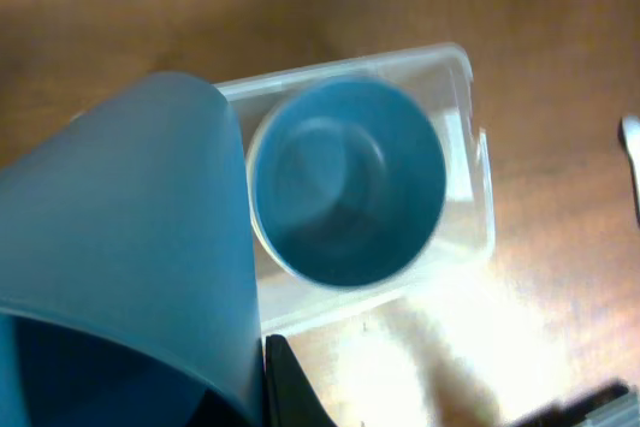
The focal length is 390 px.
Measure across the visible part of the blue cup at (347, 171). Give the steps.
Real size ≈ 16.6 cm
Edge pixels: (347, 77), (347, 286)
Apparent size = 286 - 77 = 209 px
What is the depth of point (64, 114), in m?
0.33
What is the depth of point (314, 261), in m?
0.35
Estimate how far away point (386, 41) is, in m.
0.40
